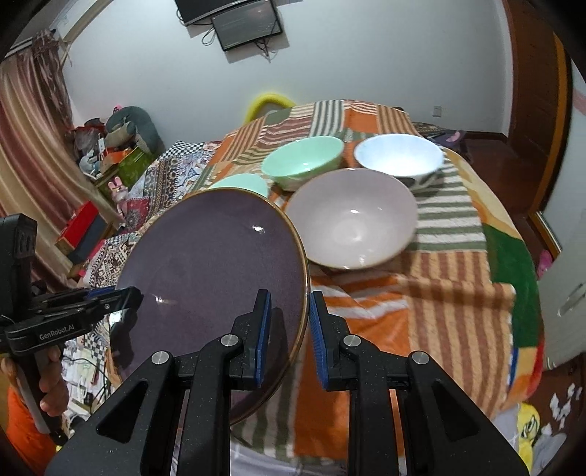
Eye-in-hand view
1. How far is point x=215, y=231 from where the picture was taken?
Approximately 17.8 cm
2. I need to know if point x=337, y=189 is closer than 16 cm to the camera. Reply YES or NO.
NO
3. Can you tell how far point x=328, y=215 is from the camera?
Approximately 30.2 cm
